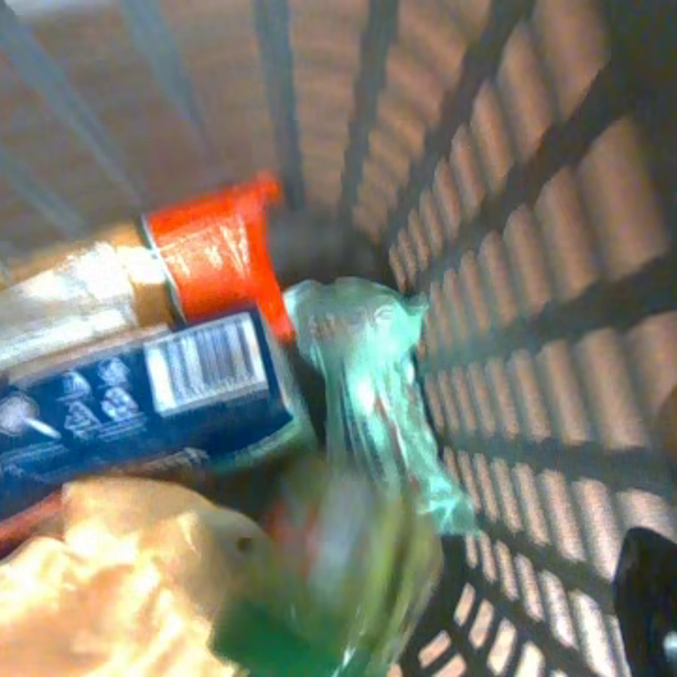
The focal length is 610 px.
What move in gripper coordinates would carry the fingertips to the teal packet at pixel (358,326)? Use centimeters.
2 cm to the right, 4 cm down, 18 cm forward
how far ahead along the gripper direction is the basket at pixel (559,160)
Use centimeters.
around 7 cm
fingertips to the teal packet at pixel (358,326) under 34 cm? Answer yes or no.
yes
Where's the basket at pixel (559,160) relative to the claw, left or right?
right
